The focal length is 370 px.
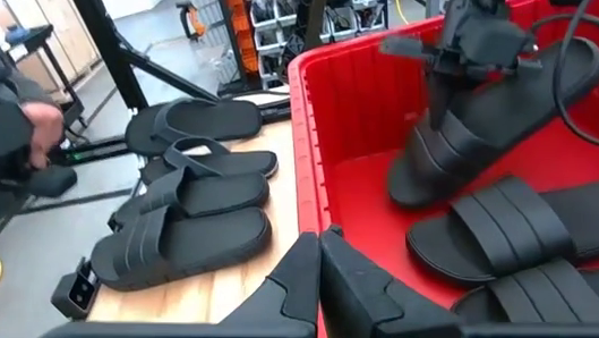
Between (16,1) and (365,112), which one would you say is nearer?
(365,112)

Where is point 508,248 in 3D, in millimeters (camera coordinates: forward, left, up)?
(384, -216, -83)

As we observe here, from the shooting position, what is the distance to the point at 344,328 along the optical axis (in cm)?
7.3

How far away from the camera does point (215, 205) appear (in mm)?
585

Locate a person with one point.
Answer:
(46, 123)

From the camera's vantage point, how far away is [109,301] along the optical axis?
1.653 feet

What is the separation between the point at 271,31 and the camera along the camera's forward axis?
2.287 metres

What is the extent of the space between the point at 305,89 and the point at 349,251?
420mm

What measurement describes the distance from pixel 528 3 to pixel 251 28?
2.155m

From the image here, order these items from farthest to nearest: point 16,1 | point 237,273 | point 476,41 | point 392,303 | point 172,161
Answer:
point 16,1 > point 172,161 > point 237,273 > point 476,41 > point 392,303

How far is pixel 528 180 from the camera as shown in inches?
19.99

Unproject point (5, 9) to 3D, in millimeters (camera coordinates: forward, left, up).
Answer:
(2819, 2361, 1276)

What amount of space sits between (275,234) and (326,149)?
165 mm

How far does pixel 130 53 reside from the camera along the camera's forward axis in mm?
707

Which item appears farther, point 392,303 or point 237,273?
point 237,273

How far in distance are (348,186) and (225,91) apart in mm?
2430

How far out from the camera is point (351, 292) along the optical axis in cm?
6.8

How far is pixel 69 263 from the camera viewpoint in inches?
70.43
